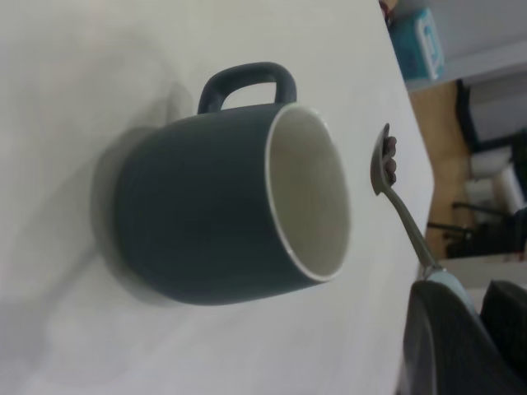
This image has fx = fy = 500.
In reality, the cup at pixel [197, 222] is 11.1 cm wide.
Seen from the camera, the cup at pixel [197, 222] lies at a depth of 20.2 cm.
